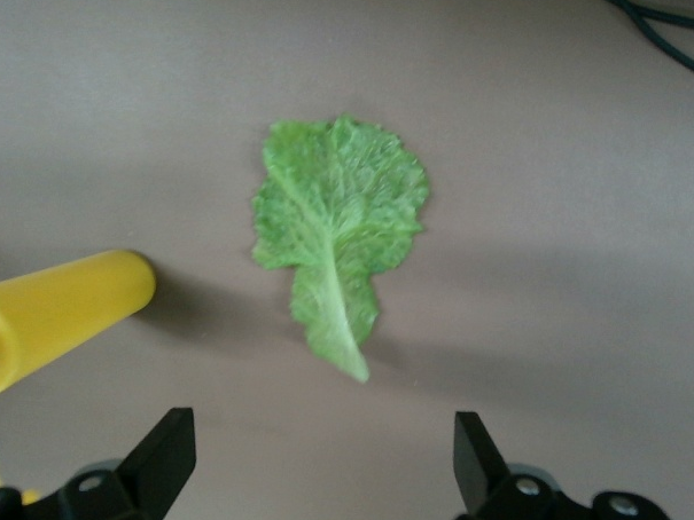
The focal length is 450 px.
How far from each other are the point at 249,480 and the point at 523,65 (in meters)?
0.37

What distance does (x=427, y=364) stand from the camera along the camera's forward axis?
33.0 cm

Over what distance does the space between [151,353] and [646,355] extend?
37.0 centimetres

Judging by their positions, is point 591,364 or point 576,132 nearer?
point 576,132

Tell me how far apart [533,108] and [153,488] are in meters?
0.30

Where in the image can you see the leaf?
(336, 230)

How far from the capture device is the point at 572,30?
28.2 cm

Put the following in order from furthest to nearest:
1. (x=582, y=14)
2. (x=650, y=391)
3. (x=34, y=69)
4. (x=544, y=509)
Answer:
(x=650, y=391) → (x=34, y=69) → (x=582, y=14) → (x=544, y=509)

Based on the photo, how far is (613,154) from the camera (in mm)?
296

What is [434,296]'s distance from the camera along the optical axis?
32.0 cm

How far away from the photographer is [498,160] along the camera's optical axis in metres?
0.30

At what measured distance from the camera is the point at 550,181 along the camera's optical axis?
11.85 inches

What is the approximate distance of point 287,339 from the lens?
332 millimetres

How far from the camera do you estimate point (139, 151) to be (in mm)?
310

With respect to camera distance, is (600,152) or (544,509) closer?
(544,509)

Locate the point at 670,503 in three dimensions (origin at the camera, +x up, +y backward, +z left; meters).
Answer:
(-0.193, -0.343, -0.256)

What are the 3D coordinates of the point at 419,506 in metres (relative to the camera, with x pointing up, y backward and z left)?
(-0.199, -0.353, -0.058)

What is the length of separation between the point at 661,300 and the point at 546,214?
107 millimetres
